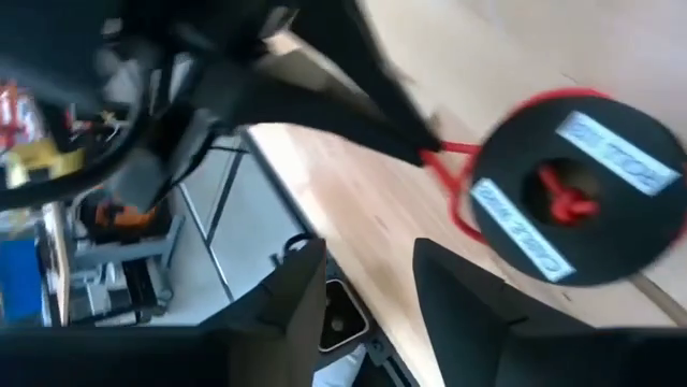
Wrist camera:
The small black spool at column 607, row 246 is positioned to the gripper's right.
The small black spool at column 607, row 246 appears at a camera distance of 12 cm.
